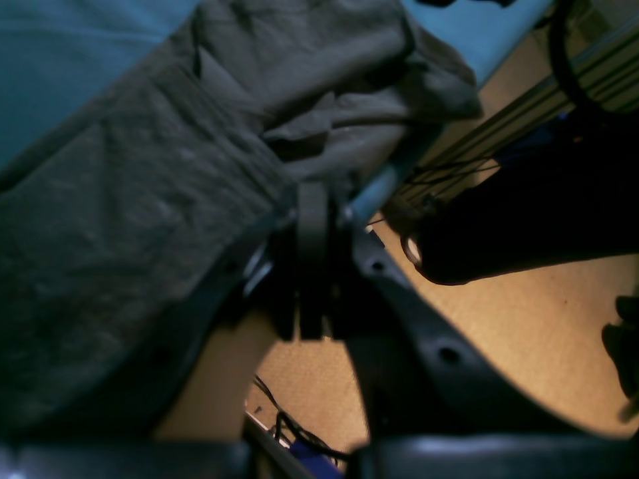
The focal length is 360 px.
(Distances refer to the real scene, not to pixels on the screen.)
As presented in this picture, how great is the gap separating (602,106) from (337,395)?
2.903ft

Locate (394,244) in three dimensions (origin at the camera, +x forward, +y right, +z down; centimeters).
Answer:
(117.1, 24.0, 1.6)

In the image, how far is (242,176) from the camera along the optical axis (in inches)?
9.03

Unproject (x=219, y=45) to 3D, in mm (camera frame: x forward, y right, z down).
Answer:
(251, -70, -135)

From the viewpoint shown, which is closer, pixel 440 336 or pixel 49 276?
pixel 440 336

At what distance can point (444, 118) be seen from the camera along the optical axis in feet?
1.006

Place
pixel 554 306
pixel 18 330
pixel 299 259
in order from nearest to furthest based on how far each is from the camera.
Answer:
pixel 299 259
pixel 18 330
pixel 554 306

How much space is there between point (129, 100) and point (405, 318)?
222 mm

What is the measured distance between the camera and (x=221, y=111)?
0.774 ft

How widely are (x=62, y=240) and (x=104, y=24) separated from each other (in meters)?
0.163

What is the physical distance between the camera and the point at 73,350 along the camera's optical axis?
176 millimetres

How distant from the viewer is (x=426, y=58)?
313 mm

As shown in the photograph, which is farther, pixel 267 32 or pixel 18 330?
pixel 267 32

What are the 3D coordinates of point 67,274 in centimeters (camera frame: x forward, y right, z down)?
(18.0, -12.8, 1.8)

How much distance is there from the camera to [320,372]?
1004 mm

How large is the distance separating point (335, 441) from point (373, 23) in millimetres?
997

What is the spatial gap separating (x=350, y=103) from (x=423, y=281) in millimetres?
953

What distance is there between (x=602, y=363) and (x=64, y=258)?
65.48 inches

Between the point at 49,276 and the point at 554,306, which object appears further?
the point at 554,306

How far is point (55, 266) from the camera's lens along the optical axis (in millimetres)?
179

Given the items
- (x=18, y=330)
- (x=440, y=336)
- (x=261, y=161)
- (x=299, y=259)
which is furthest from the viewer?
(x=261, y=161)

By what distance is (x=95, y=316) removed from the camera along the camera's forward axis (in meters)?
0.182

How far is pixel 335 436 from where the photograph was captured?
3.219 feet
